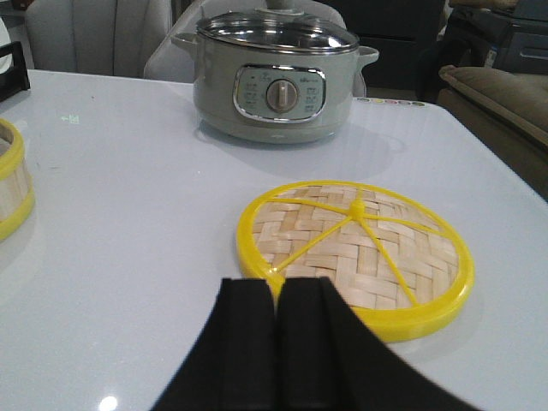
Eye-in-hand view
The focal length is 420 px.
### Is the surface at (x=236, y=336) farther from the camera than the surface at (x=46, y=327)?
No

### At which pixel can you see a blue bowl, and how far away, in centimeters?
No blue bowl in view, so I can't say.

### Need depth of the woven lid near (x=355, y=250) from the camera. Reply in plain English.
35.9 cm.

